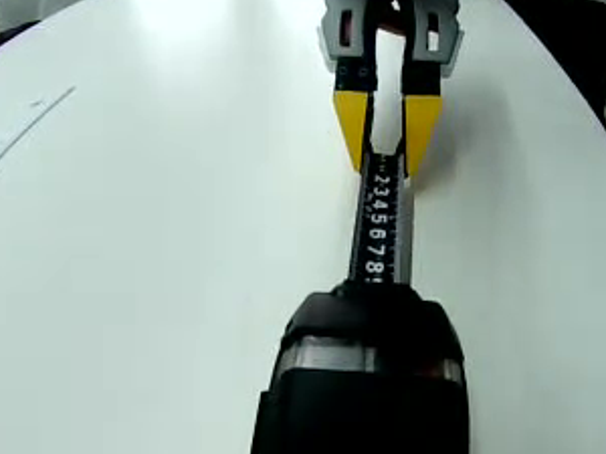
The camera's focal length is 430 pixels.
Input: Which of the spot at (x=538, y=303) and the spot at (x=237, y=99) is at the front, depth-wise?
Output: spot at (x=538, y=303)
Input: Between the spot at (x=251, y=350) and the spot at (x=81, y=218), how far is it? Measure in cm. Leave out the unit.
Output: 16.1
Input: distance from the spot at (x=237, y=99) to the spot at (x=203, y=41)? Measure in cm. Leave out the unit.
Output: 20.5
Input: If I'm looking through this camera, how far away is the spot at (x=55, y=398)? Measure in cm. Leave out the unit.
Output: 16.8
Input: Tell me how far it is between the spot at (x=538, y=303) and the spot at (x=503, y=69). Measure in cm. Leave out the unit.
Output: 32.7
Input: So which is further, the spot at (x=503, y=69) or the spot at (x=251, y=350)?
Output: spot at (x=503, y=69)
